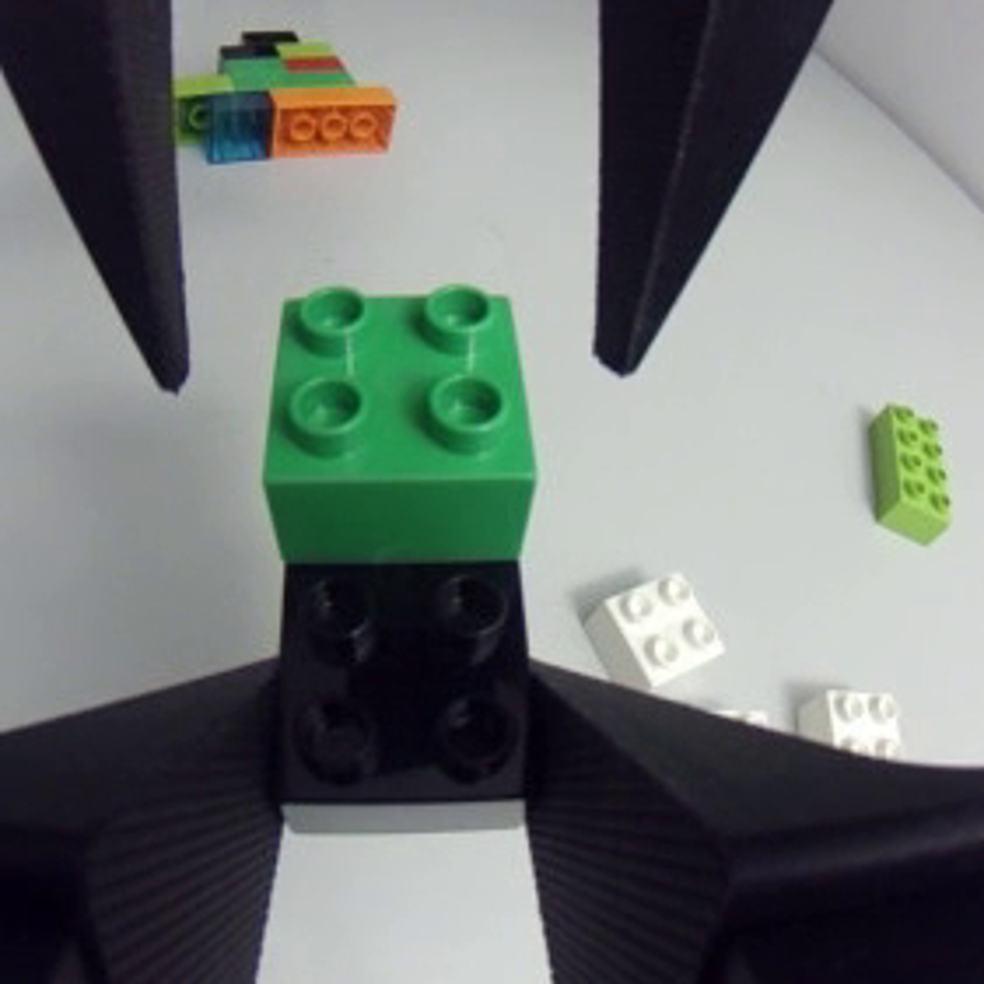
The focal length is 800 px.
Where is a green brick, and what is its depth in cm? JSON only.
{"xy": [397, 456], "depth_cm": 9.0}
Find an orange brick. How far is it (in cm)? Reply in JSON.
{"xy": [327, 120], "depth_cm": 37.5}
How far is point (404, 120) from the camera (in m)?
0.423
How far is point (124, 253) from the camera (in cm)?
8.8
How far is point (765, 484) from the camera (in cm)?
30.7
